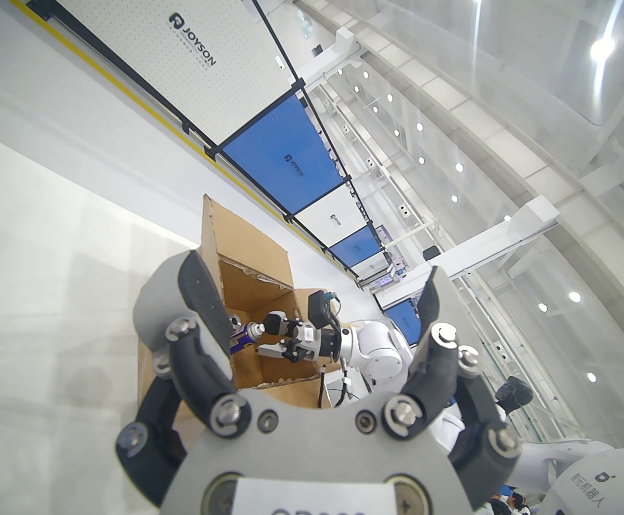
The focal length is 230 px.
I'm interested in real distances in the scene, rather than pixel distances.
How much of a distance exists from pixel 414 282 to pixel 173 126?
218.78 inches

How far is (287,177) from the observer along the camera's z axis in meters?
2.939

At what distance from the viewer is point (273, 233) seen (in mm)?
2849

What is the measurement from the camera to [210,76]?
1.818 metres

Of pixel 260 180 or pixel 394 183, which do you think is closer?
pixel 260 180

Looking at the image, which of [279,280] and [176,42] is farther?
[176,42]

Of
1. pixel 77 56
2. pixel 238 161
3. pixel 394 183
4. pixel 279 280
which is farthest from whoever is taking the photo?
pixel 394 183

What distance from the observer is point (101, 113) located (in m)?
1.294

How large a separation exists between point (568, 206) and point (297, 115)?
196.83 inches

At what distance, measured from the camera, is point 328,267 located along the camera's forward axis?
4413 mm

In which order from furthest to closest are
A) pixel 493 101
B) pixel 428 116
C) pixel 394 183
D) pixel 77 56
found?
pixel 394 183 → pixel 428 116 → pixel 493 101 → pixel 77 56

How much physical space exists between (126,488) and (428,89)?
7039 mm

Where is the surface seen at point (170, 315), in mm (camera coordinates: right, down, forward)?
(-53, 21, 83)

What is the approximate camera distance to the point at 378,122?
280.26 inches

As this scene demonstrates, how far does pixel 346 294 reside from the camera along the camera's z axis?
463.1 cm

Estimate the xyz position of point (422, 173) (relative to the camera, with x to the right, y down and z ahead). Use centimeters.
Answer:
(310.3, -248.4, 679.8)

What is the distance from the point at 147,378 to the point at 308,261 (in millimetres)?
3215

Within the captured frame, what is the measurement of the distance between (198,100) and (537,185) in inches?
220.42

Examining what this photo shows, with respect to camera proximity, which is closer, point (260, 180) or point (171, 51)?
point (171, 51)

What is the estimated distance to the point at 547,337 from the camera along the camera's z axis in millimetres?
5260

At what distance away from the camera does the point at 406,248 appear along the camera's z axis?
6.669 metres

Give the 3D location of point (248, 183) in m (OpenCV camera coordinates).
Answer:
(-0.841, -0.920, 2.847)

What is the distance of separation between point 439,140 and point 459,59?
168.9 cm
